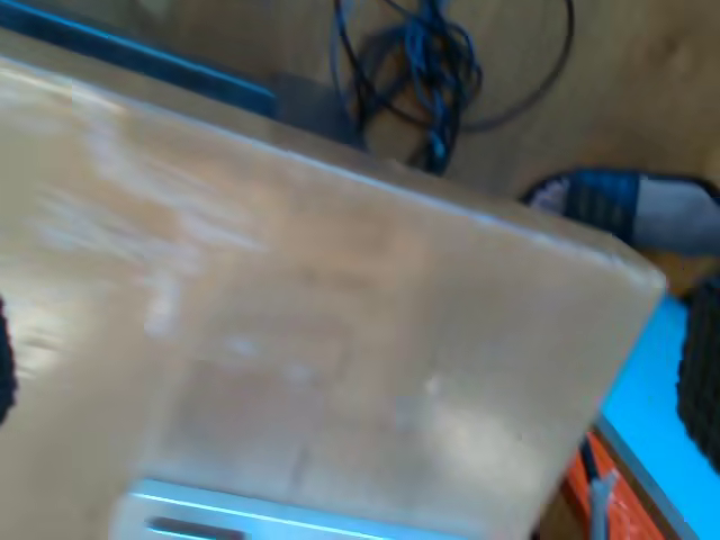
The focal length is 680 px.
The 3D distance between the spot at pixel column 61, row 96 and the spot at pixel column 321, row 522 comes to 15.3 centimetres.
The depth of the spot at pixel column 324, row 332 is 21.1 centimetres.
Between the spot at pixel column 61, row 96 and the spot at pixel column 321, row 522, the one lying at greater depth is the spot at pixel column 321, row 522.
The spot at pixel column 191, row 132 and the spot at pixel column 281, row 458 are 10.7 centimetres apart.
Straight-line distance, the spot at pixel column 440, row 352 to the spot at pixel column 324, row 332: 3.8 centimetres.
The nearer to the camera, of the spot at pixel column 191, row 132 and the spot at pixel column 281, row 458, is the spot at pixel column 191, row 132.
